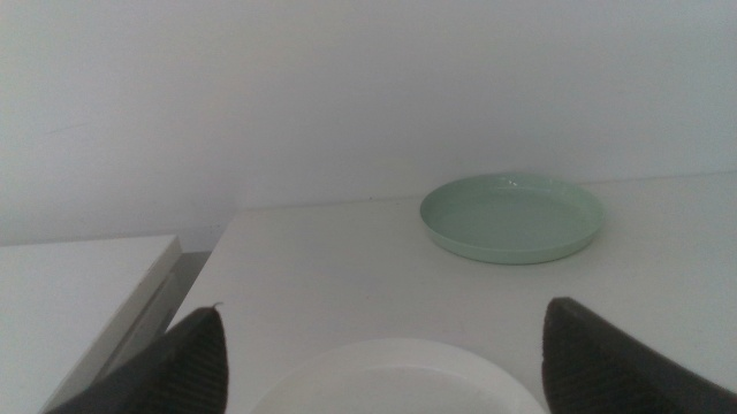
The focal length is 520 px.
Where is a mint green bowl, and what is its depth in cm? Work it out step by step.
Location: (513, 215)
Opposite edges: (422, 219), (603, 219)
Span in pixels = 603 - 422 = 181 px
Real span ≈ 18.1 cm
Depth = focal length × real span / span in pixels = 520 × 18.1 / 181 = 52.0 cm
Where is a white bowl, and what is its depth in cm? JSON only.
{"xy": [392, 376], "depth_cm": 36.9}
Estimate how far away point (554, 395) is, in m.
0.113
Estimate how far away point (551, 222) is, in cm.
54.9
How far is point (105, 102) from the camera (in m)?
0.601
